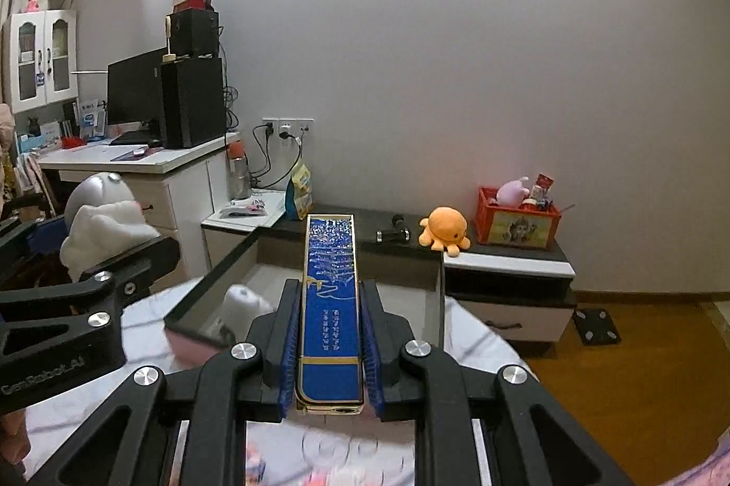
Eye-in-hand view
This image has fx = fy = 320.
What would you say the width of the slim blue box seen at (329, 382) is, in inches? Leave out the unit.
0.7

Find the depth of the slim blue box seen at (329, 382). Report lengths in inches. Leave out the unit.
3.2

